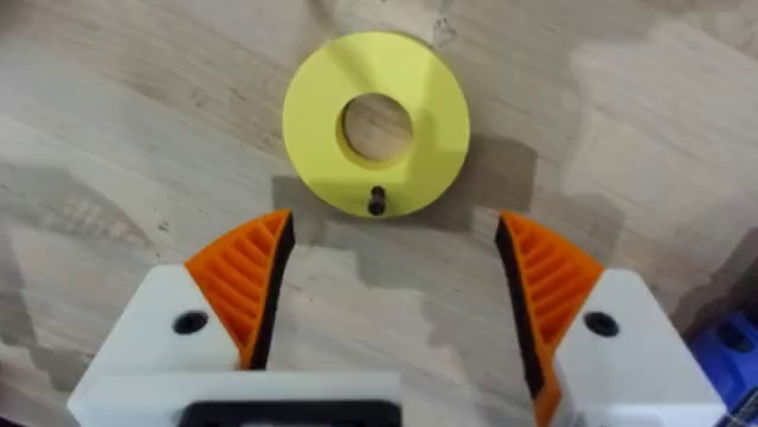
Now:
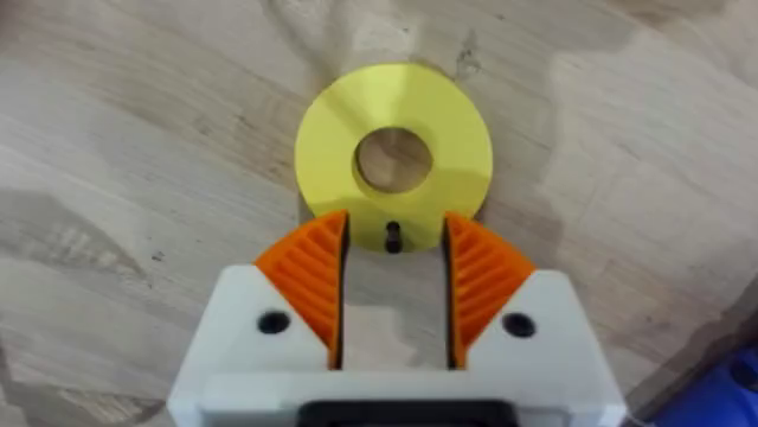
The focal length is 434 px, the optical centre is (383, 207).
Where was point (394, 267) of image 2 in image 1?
[384, 233]
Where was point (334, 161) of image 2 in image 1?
[319, 128]
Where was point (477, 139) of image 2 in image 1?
[454, 102]
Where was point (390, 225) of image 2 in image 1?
[374, 190]
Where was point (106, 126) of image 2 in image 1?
[111, 102]
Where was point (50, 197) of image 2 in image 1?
[64, 171]
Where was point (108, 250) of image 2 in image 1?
[118, 221]
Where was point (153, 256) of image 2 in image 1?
[159, 226]
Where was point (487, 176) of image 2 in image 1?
[465, 139]
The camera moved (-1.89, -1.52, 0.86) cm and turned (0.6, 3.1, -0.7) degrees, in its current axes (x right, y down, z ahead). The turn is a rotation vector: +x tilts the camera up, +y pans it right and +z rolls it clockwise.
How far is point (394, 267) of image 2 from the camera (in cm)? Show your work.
In image 1: (384, 233)
Lens distortion: small
With the camera's turn undone = (384, 233) rotated by (-0.6, -3.1, 0.7) degrees = (360, 237)
Shift in x = 360 - 394 = -34 px
Pixels from centre = 360 - 383 = -23 px
Depth = (focal length * move right - pixels from centre * move ahead) / shift = (434 * (-1.89) - (-23) * 0.86) / (-34) = (-820.26 - (-19.78)) / (-34) = -800.48 / (-34) = 23.5 cm
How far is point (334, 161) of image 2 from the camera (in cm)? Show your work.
In image 1: (319, 128)
Lens distortion: small
With the camera's turn undone = (319, 128) rotated by (-0.6, -3.1, 0.7) degrees = (296, 131)
Shift in x = 296 - 334 = -38 px
Pixels from centre = 296 - 383 = -87 px
Depth = (focal length * move right - pixels from centre * move ahead) / shift = (434 * (-1.89) - (-87) * 0.86) / (-38) = (-820.26 - (-74.82)) / (-38) = -745.44 / (-38) = 19.6 cm
